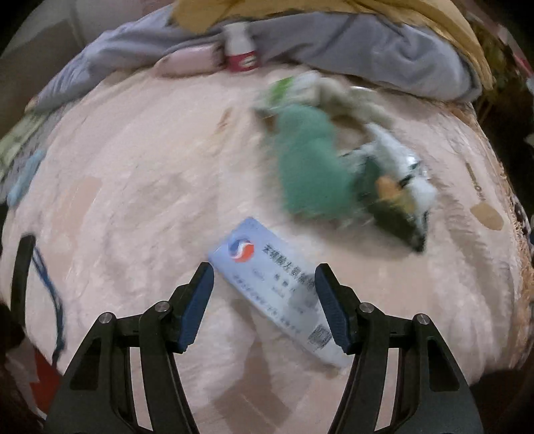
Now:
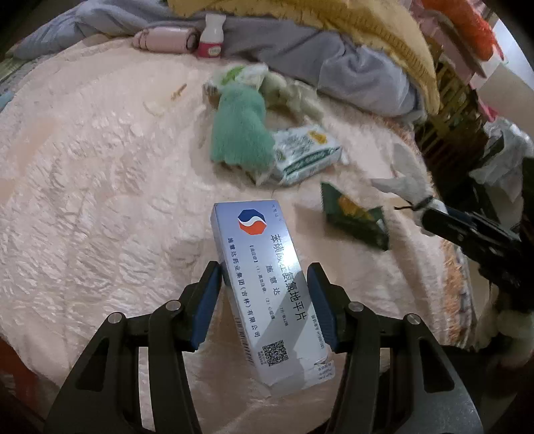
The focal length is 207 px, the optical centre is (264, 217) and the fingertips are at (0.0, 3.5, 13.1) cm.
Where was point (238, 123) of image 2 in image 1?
[308, 163]
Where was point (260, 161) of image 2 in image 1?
[345, 207]
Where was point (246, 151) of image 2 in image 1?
[327, 197]
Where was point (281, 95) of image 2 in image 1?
[342, 105]
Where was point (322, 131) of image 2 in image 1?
[397, 144]
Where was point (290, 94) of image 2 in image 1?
[352, 103]
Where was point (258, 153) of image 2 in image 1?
[341, 197]
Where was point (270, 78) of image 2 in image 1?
[324, 87]
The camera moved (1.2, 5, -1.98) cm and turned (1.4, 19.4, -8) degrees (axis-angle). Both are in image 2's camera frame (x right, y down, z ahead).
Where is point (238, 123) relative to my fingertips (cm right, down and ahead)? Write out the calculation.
Same point in image 1: (308, 163)
Lens distortion: too large to triangulate
Estimated depth: about 18.0 cm
Right of the camera: about -2.5 cm
Down from the camera: about -8.8 cm
From the fingertips = (right, down, depth) - fingertips = (-2.5, -8.8, 18.0) - (0.0, 3.5, 13.1) = (-2.5, -12.3, 4.9) cm
Between the fingers? no
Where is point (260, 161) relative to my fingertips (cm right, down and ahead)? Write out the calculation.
Same point in image 1: (345, 207)
Lens distortion: small
Corrected for the turn = (345, 207) rotated by (-1.4, -19.4, 8) degrees = (272, 218)
Shift in y = 218 - 161 = 57 px
Pixels from centre = 218 - 217 = 1 px
Depth = (focal length * move down - pixels from centre * move ahead) / shift = (207 * 5 - 1 * (-1.98)) / 57 = (1035 - (-1.98)) / 57 = 1036.98 / 57 = 18.2 cm
Right of the camera = (x - centre x) * depth / focal length = (260 - 264) * 18.2 / 207 = -0.4 cm
Down from the camera = (y - centre y) * depth / focal length = (161 - 217) * 18.2 / 207 = -4.9 cm
From the fingertips = (right, down, depth) - fingertips = (-0.4, -4.9, 18.2) - (0.0, 3.5, 13.1) = (-0.4, -8.4, 5.1) cm
Between the fingers? no
